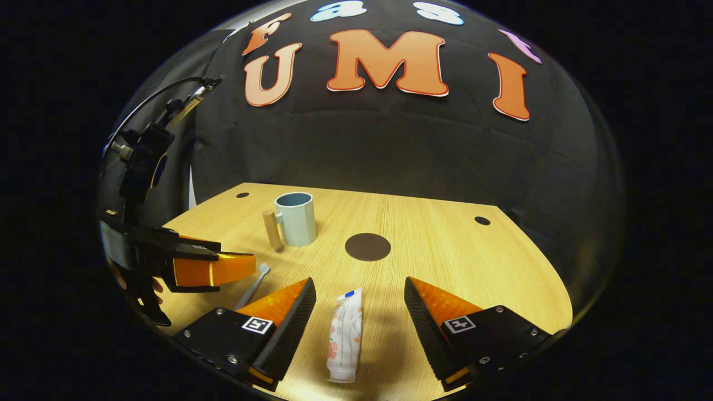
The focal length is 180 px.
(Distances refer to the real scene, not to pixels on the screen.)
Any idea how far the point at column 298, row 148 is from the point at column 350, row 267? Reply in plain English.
Measured point to point, the point at column 298, row 148 and the point at column 350, row 267 are 49.9 cm apart.

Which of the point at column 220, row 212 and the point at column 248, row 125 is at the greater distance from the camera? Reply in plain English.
Between the point at column 220, row 212 and the point at column 248, row 125, the object deeper in the scene is the point at column 248, row 125.

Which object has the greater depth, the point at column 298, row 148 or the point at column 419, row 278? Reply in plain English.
Looking at the point at column 298, row 148 and the point at column 419, row 278, the one further back is the point at column 298, row 148.

